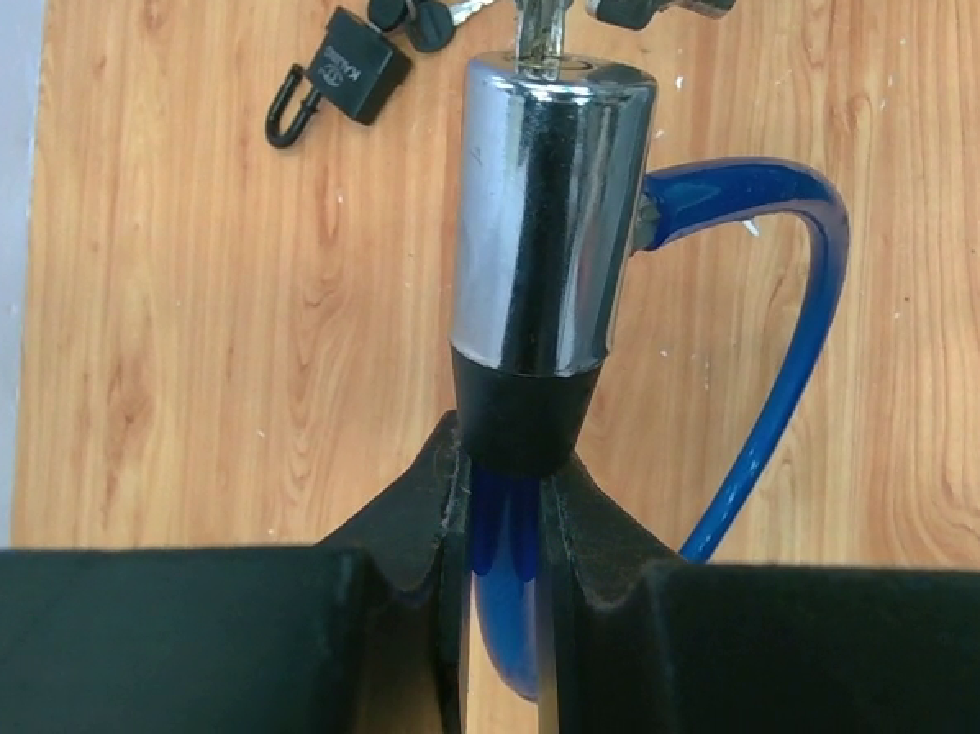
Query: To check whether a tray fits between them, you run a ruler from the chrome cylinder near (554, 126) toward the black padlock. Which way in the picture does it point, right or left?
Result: left
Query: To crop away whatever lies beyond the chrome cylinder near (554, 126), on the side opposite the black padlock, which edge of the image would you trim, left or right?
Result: right
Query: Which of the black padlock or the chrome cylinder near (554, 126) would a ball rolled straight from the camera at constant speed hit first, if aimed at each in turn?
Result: the chrome cylinder
